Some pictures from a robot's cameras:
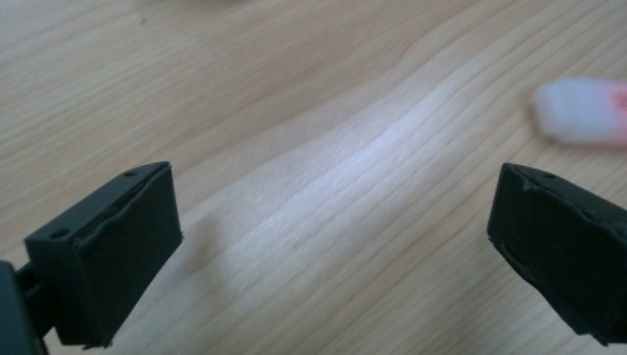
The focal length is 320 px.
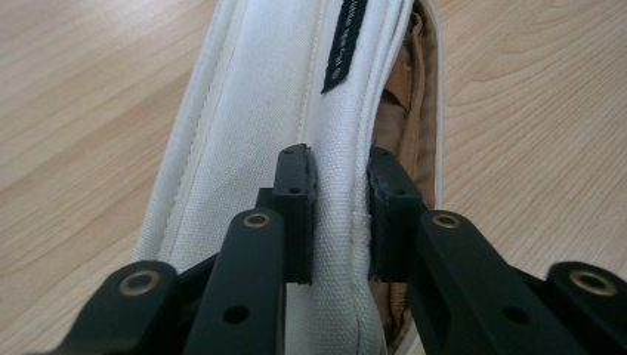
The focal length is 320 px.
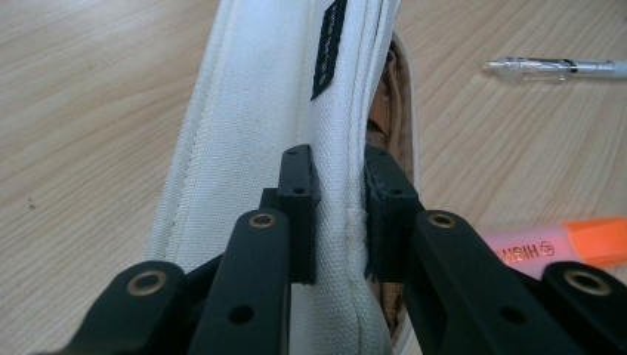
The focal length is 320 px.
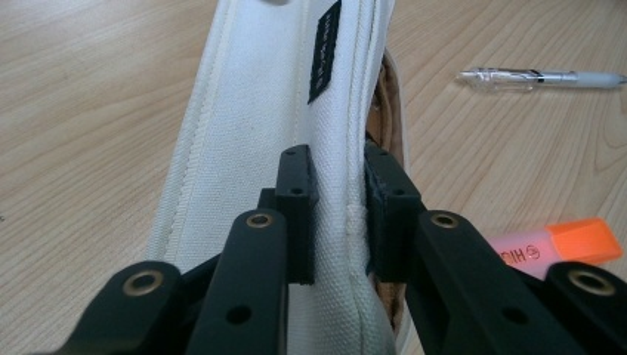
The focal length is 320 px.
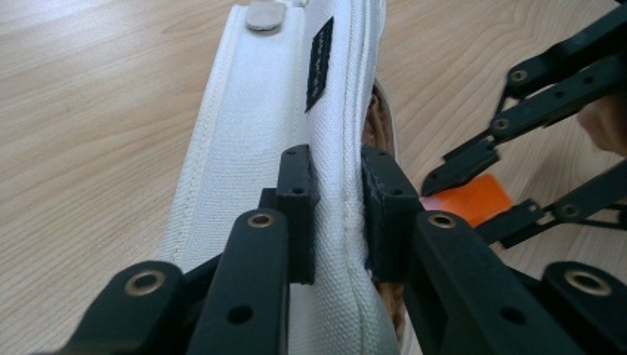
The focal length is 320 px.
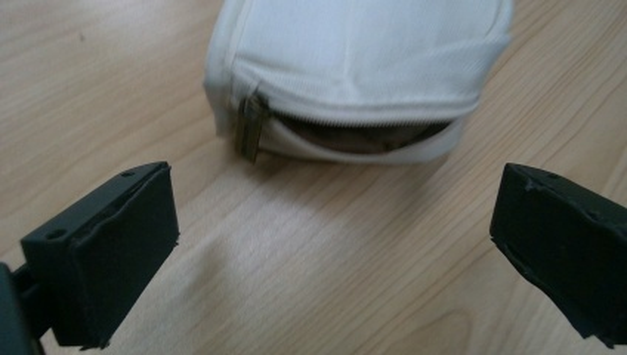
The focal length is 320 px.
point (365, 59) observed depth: 11.2 centimetres.
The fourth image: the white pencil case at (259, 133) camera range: 17.5 centimetres.
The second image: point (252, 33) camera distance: 16.4 centimetres.
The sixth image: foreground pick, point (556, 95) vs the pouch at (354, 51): The pouch at (354, 51).
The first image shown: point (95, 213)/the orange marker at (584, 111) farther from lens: The orange marker at (584, 111).
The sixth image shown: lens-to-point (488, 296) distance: 11.4 centimetres.
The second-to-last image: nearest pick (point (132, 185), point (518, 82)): Point (518, 82).
